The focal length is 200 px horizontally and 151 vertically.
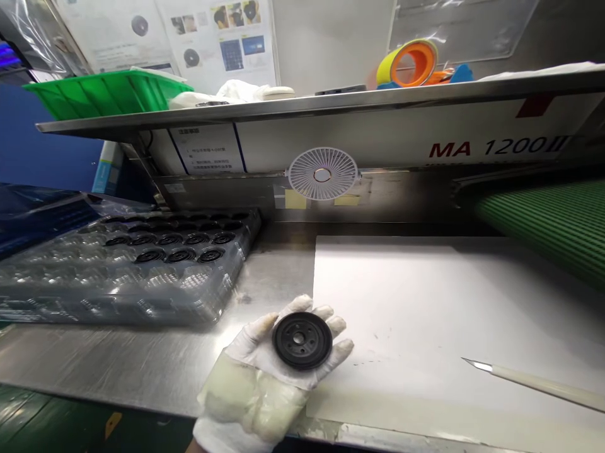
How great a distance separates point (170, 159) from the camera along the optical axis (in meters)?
0.630

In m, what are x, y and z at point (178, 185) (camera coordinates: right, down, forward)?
(-0.415, -0.180, 0.631)

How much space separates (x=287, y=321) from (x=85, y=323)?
42.7 centimetres

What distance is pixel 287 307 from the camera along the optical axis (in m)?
0.244

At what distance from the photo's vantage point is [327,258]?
0.502m

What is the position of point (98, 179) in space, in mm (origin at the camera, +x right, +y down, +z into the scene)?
(-554, -170, 494)

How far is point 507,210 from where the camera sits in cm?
34.7

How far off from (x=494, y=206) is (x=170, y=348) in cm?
62.0

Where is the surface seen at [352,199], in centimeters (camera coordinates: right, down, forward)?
(15.1, -10.8, 61.1)

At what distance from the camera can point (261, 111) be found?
308 mm

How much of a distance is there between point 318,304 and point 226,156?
2.007ft

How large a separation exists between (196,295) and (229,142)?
0.561 meters

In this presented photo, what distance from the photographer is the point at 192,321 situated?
1.077 ft

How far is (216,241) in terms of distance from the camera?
1.607ft

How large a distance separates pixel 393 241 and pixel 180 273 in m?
0.534

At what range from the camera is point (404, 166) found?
62.0cm

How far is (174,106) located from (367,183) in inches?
19.56

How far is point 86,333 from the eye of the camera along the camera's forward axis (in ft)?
1.086
